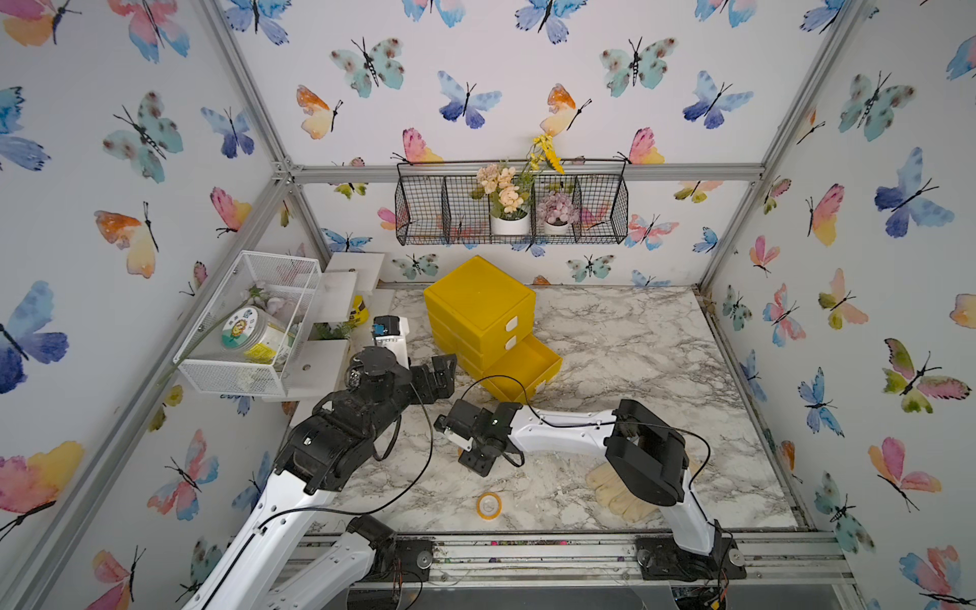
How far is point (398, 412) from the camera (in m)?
0.55
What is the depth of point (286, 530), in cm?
40.8
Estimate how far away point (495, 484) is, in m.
0.85
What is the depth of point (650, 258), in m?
1.18
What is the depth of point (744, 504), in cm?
82.9
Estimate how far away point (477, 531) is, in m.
0.80
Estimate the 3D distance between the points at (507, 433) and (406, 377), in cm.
18.5
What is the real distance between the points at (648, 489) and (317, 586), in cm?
47.5
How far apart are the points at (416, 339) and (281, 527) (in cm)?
71.9
